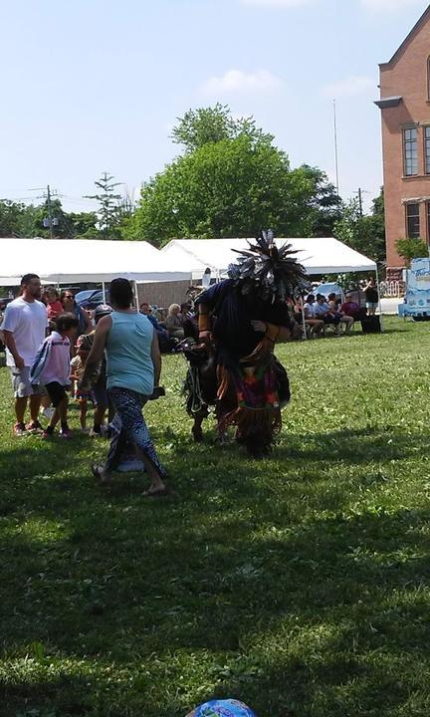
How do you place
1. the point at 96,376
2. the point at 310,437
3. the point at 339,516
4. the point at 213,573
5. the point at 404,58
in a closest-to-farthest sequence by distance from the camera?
1. the point at 213,573
2. the point at 339,516
3. the point at 96,376
4. the point at 310,437
5. the point at 404,58

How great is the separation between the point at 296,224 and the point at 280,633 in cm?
6848

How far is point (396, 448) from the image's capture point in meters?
8.99

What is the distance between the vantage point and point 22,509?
24.5ft

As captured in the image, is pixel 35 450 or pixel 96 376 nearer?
pixel 96 376

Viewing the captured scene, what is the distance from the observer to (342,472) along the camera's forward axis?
8.02m

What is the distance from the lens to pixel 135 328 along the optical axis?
7609 millimetres

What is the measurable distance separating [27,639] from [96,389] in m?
5.93

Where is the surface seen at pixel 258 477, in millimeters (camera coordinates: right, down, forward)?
(353, 971, 8016)

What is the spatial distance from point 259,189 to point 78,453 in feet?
202

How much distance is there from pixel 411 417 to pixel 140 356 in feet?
14.1

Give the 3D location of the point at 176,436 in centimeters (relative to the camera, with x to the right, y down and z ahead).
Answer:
(-41, 83, 1041)

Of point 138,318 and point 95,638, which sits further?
point 138,318

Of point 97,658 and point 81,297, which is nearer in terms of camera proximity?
point 97,658

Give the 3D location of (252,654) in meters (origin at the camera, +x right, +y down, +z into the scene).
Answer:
(0.16, 1.30, 4.32)

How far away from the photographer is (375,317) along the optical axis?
2784 cm

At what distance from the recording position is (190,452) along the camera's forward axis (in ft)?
30.8

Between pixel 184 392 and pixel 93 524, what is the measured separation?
10.5ft

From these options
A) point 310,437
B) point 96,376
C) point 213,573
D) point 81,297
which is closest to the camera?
point 213,573

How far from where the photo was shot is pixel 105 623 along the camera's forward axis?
4.84 meters

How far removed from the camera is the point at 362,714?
369 cm

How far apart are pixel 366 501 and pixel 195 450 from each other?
2867mm

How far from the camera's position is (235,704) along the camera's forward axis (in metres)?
3.15
